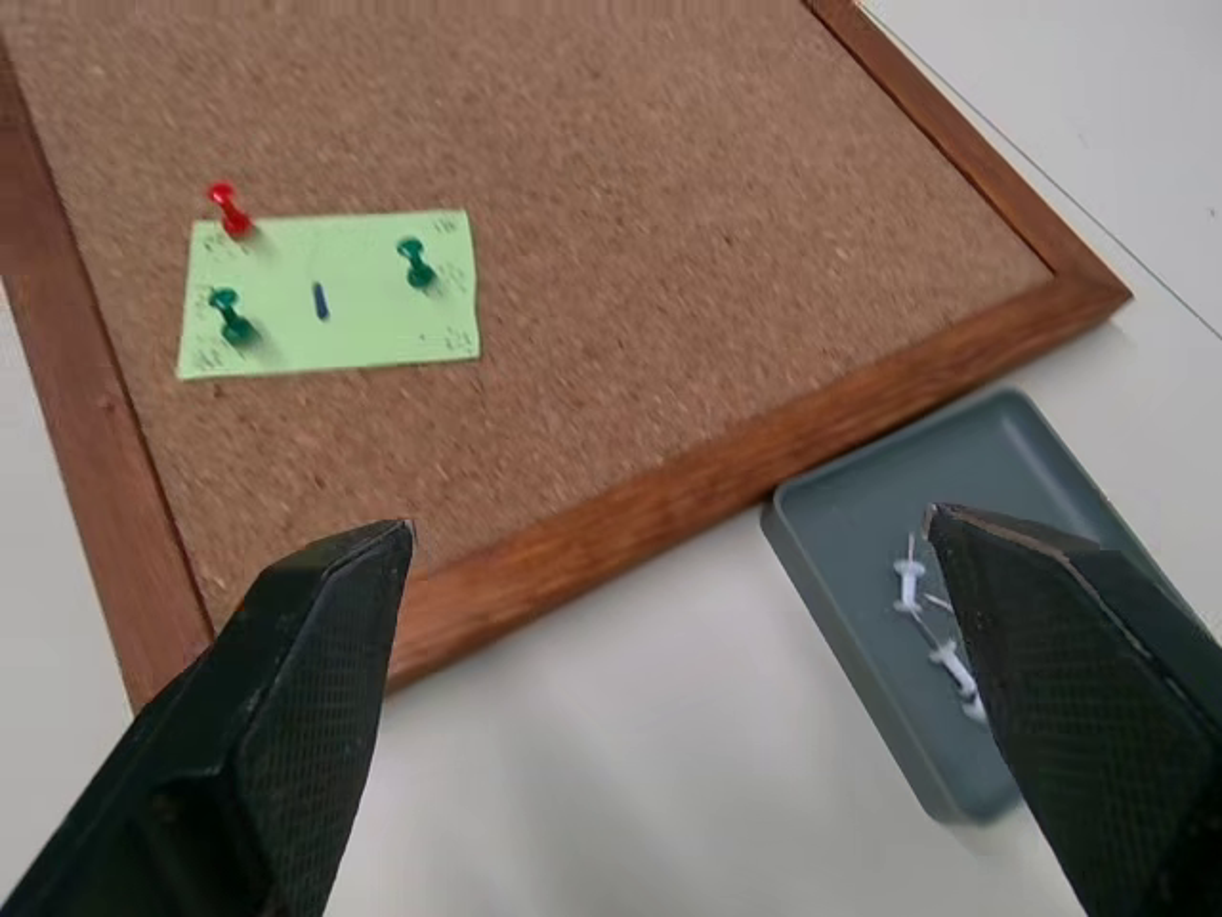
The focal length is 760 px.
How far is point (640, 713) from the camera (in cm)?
18.2
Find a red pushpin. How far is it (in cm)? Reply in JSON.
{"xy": [226, 205], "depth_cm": 19.6}
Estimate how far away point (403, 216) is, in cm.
21.7
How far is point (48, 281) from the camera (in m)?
0.191
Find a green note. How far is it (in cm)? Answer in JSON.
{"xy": [331, 295], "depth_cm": 20.3}
